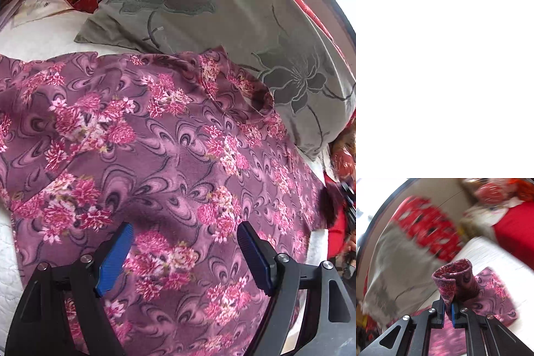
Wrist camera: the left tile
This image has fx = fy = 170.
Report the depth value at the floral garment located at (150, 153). around 143 millimeters
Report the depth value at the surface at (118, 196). around 122 millimeters
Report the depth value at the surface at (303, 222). around 261 millimeters
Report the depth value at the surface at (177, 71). around 177 millimeters
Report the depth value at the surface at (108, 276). around 69 millimeters
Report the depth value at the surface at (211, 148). around 178 millimeters
